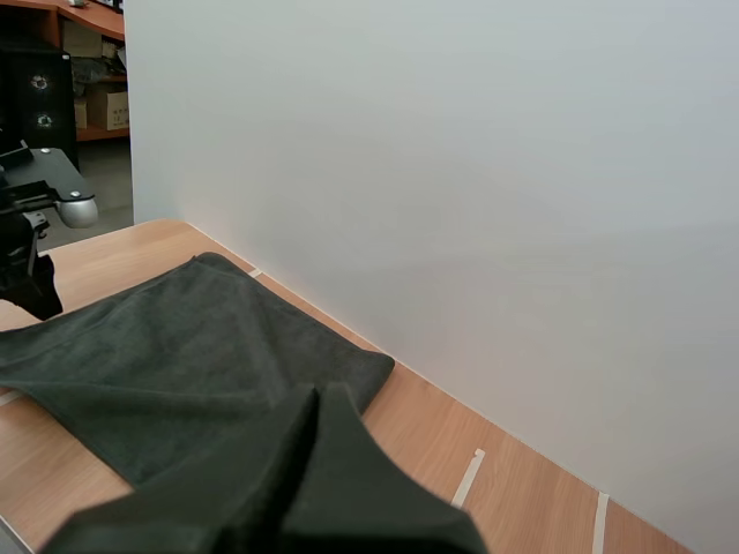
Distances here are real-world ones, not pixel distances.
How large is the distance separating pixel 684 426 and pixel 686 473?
2.64 inches

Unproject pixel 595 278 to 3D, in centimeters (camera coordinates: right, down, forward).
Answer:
(24.5, -0.2, 49.5)

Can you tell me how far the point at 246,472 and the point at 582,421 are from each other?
0.598 meters

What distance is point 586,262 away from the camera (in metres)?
0.493

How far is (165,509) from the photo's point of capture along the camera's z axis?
5.1cm

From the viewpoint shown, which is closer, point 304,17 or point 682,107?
point 682,107

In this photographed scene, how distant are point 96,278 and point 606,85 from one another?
0.679m

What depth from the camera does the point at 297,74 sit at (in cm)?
58.3

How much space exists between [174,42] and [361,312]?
498 millimetres

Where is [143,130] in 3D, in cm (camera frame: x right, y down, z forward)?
(-41.0, -26.7, 78.8)

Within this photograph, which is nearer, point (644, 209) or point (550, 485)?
point (644, 209)

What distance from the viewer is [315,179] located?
2.084ft

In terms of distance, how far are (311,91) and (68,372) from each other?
44.6 cm

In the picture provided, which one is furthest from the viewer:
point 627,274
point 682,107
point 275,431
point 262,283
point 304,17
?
point 262,283

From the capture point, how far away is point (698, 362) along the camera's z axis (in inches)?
18.66

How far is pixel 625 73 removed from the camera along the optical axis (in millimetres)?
408

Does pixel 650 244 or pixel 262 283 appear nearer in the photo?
pixel 650 244

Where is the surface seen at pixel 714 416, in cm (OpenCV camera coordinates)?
(37.3, 14.9, 48.6)

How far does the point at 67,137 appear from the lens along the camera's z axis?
203.4cm

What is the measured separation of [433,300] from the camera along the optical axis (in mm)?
615

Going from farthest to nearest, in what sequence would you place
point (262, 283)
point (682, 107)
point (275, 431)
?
point (262, 283) → point (682, 107) → point (275, 431)

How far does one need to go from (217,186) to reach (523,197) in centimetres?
49.9

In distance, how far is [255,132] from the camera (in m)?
0.658
